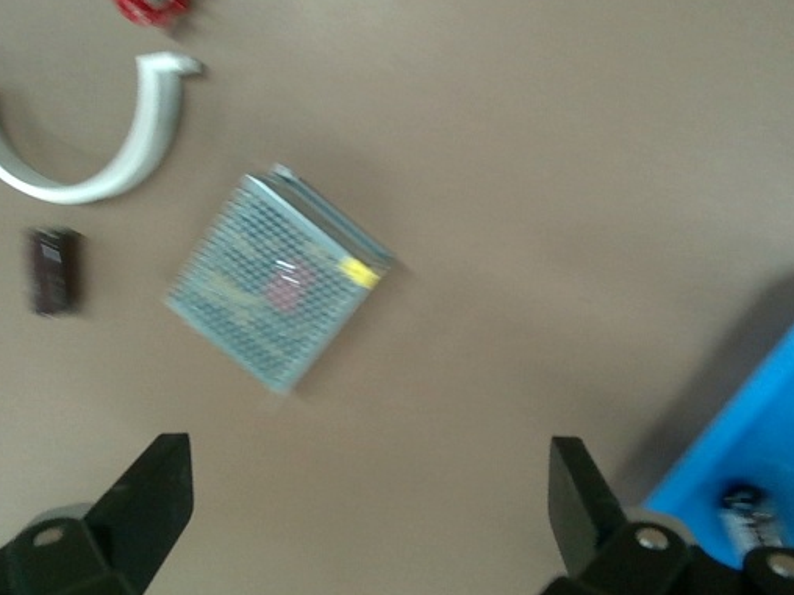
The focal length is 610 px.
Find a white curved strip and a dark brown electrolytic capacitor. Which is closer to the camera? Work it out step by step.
White curved strip: at (161, 69), depth ≈ 39.1 cm
Dark brown electrolytic capacitor: at (53, 247), depth ≈ 43.7 cm
Compare the depths: 39.1 < 43.7
Closer: white curved strip
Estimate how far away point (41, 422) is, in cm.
49.0
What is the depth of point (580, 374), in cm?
39.6
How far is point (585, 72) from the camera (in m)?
0.360
